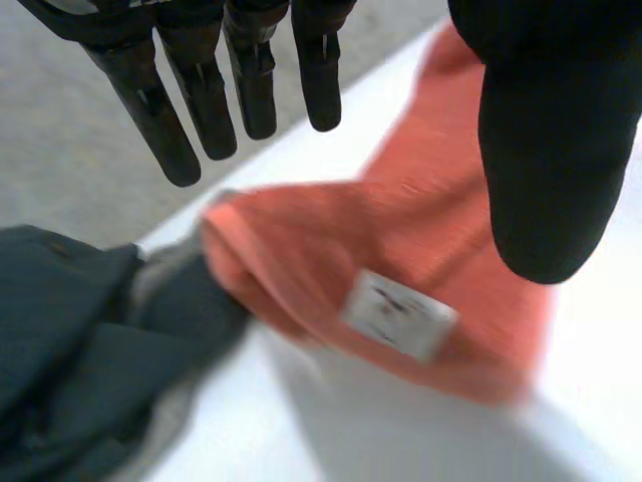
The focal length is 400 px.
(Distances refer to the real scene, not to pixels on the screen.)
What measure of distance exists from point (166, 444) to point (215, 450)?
0.039 metres

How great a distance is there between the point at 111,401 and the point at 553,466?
0.239m

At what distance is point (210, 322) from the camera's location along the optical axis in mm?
275

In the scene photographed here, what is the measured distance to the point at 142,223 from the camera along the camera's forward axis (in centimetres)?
66.3

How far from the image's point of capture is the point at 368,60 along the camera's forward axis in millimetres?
720

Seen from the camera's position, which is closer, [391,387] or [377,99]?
[391,387]

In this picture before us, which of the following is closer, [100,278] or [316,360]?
[316,360]

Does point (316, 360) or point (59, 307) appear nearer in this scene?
point (316, 360)

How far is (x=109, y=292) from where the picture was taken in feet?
1.044

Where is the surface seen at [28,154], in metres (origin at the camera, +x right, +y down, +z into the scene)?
(-0.430, -0.132, 0.571)

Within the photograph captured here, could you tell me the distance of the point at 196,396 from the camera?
0.265m

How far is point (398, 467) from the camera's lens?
0.170m

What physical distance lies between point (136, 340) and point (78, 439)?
0.063 metres

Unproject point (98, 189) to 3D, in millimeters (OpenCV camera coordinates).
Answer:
(-355, -88, 621)

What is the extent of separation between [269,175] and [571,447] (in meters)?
0.478

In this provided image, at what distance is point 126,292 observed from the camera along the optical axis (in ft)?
1.113

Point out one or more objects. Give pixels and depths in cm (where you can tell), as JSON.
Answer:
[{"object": "towel", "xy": [421, 252]}, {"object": "label", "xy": [400, 314]}, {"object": "dark clothes", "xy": [81, 332], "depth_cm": 27.9}]

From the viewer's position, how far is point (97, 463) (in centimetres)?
23.3
